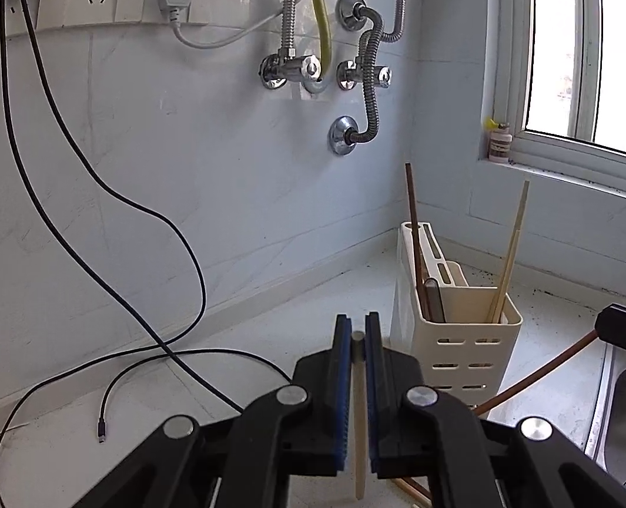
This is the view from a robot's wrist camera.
> Of pixel column 218, row 3 and pixel column 347, row 507, is the latter farther from the camera? Reply YES or NO.
NO.
> Tell me the distance between pixel column 347, row 507 and pixel column 113, row 312. I need it in cm. Tell me briefly.
Around 32.2 centimetres.
> Find which of pixel column 572, row 313 and pixel column 113, row 312 lies farther from the camera. Tell me briefly.
Pixel column 572, row 313, it's more distant.
> need distance pixel column 572, row 313 to pixel column 218, row 3
I need it in cm. Tell me briefly.
Best guess: 69.2 centimetres.
> What is the depth value of pixel column 574, row 40, in cm? Tell me briefly.
Maybe 45.9 centimetres.
> Depth of pixel column 343, row 44 from the viewer, in cm? Tell me briefly.
Looks like 48.0 centimetres.
> Please report the distance between the lens and pixel column 570, row 163. I need it in cm. Tell me briefly.
About 51.9 centimetres.
> From pixel column 343, row 44, how far is pixel column 570, row 163, in cm? Tell me briefly.
That's roughly 45.3 centimetres.
